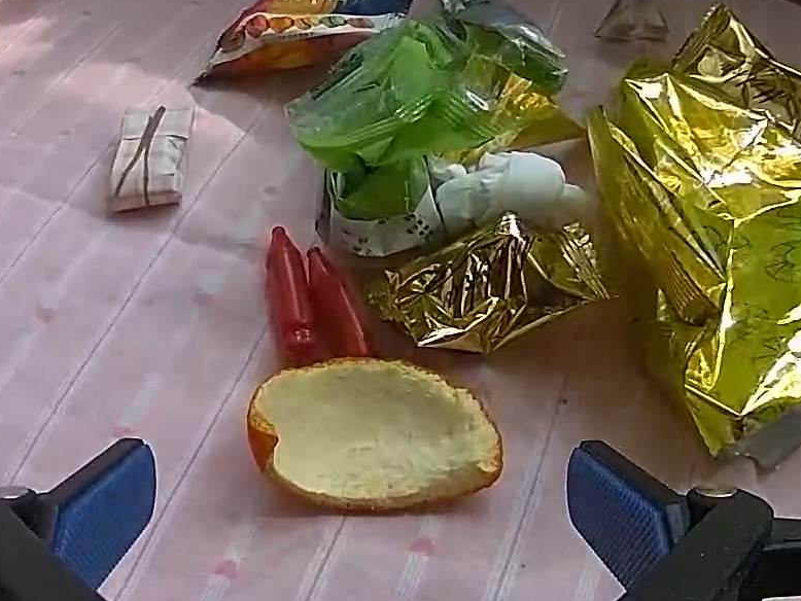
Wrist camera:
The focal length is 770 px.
Input: Turn this picture upside down. Is the orange peel then on the left or right of the folded paper packet at (148, 157)?
Output: left
Input: If both were moved onto an empty tray, which would take up more of its surface, the folded paper packet at (148, 157) or the big gold foil bag at (743, 245)?
Output: the big gold foil bag
Input: If the camera photo were rotated 180 degrees, which side of the small gold wrapper at (486, 286) would the folded paper packet at (148, 157) appear on: left or right?
Output: right
Input: If a robot planned a grasp for the folded paper packet at (148, 157) assuming it was the size of the big gold foil bag at (743, 245), would it overestimate or underestimate the object's width?
Output: overestimate
